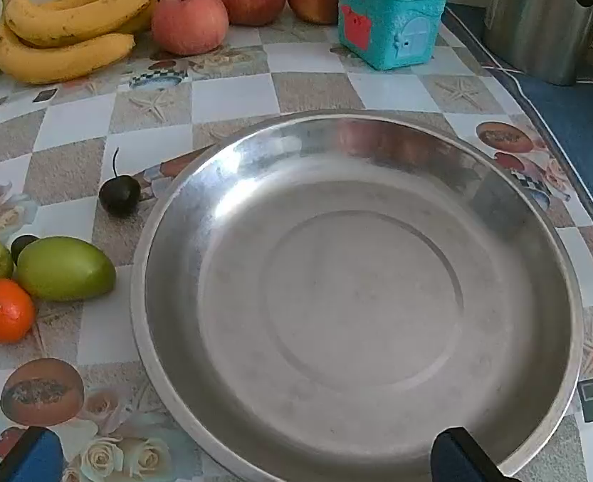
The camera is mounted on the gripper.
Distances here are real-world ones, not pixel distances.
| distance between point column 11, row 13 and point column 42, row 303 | 33 centimetres |
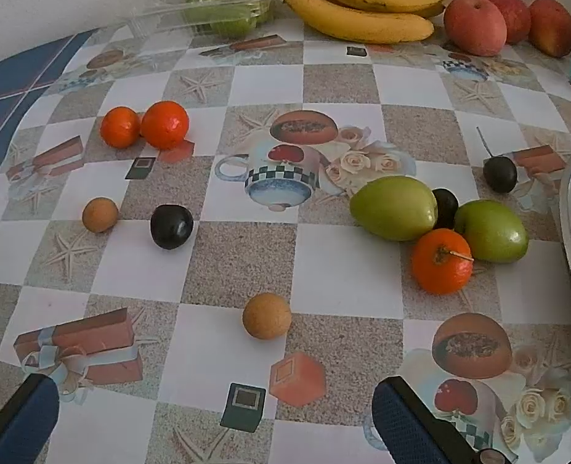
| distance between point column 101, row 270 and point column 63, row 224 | 7 centimetres |
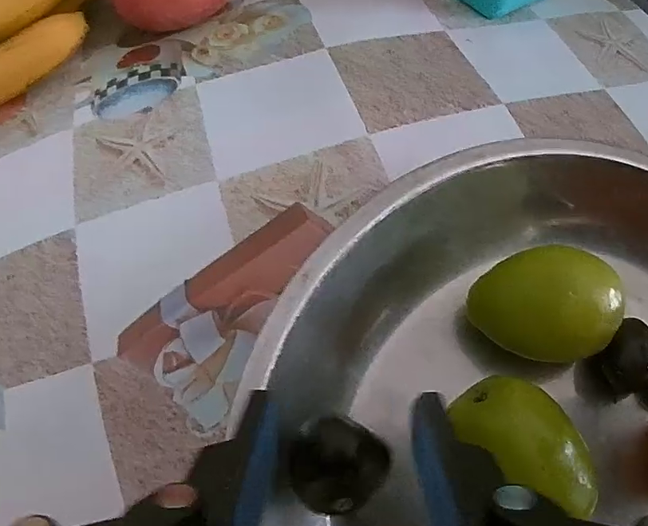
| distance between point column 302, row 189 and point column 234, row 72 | 8 centimetres |
